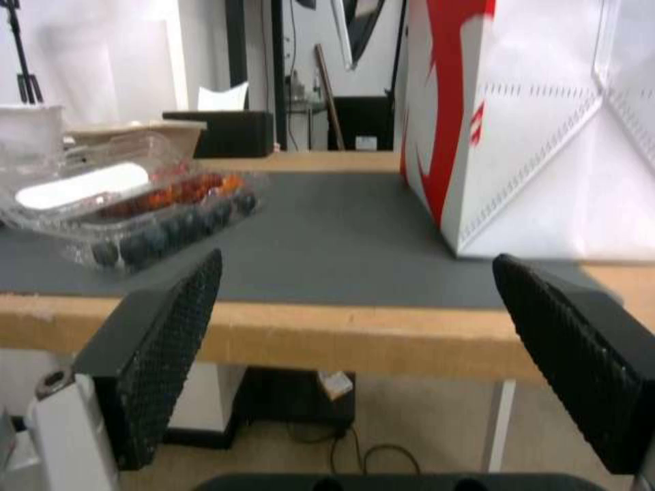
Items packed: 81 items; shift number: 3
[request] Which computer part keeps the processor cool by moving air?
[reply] the fan
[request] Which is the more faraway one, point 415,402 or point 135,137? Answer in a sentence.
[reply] Point 415,402 is further.
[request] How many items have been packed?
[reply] 81 items
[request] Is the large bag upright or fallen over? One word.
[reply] upright
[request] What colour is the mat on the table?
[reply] dark grey
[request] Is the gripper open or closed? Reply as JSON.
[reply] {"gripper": "open"}
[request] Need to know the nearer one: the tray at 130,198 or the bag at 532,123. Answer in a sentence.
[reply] It looks like the bag is nearer.
